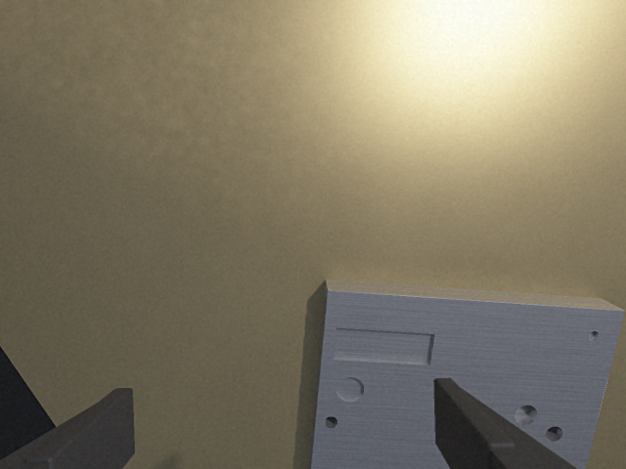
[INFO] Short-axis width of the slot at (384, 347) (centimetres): 2.4
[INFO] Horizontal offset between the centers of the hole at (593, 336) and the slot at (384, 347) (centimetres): 14.8
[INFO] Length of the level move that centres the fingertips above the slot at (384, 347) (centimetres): 8.7
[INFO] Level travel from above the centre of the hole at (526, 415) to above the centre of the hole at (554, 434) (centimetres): 2.8
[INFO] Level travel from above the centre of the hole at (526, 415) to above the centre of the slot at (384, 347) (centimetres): 12.0
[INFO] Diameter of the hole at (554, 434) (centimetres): 1.3
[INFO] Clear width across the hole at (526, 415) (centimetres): 1.6
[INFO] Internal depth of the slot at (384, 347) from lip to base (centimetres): 0.4
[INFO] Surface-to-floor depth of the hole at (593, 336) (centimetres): 0.4
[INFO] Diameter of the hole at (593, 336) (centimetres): 0.7
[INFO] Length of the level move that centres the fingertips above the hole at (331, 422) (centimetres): 12.1
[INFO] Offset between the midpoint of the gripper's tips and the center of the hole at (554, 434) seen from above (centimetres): 23.3
